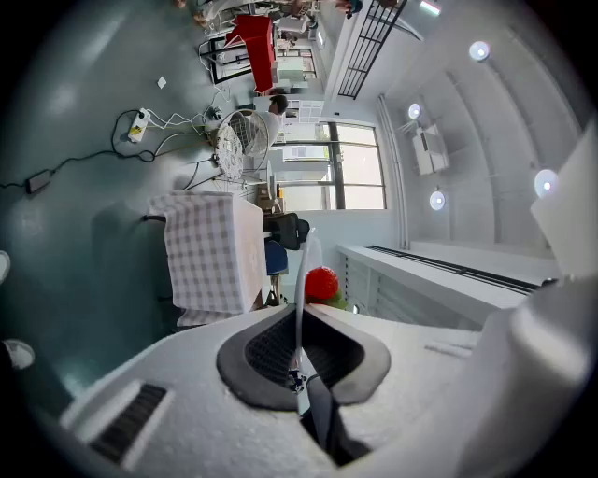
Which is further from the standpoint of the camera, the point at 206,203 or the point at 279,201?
the point at 279,201

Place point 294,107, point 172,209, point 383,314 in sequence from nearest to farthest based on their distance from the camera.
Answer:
point 172,209
point 383,314
point 294,107

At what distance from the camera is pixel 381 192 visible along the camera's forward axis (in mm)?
4849

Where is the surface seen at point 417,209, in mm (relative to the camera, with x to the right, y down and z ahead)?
(4279, -942, 4186)

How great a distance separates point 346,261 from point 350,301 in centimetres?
129.0

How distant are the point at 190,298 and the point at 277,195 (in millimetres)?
3875

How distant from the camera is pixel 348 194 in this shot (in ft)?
15.674

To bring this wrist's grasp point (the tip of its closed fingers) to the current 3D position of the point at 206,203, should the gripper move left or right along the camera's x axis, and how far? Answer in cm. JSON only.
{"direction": "left", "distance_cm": 44.8}

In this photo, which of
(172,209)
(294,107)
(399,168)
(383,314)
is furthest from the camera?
(399,168)

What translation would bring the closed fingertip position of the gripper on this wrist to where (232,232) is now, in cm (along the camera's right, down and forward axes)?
(-31.5, -6.5, 49.9)

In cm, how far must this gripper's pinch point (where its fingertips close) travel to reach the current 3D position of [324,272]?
2.7

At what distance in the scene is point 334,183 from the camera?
15.415 ft

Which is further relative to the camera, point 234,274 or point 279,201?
point 279,201

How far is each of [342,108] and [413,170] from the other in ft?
11.517

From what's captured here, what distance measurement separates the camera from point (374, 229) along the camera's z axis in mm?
4523

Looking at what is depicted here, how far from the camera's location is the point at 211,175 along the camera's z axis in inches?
56.12

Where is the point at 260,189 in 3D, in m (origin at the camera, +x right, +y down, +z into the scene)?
(-1.115, -1.334, 3.842)

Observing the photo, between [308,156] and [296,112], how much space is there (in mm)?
1509

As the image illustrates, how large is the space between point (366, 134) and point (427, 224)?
4.143 metres

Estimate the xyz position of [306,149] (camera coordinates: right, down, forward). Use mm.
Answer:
(242, -3040, 4528)

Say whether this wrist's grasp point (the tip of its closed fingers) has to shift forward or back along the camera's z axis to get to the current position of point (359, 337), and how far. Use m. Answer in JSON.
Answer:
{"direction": "back", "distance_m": 0.050}

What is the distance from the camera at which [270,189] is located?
1.737 m

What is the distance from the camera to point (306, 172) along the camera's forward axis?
350.6 centimetres

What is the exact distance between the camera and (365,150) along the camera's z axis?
4672mm

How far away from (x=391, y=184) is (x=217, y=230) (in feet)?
18.875

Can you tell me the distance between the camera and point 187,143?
0.962 metres

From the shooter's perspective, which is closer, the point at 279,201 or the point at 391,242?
the point at 279,201
